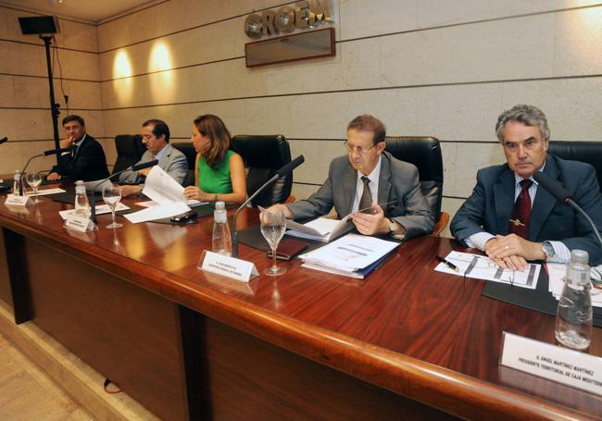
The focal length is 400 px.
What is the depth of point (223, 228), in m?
1.352
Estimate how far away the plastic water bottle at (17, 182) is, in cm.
263.6
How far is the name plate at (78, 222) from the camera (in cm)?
166.6
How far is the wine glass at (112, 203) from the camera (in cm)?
177.7
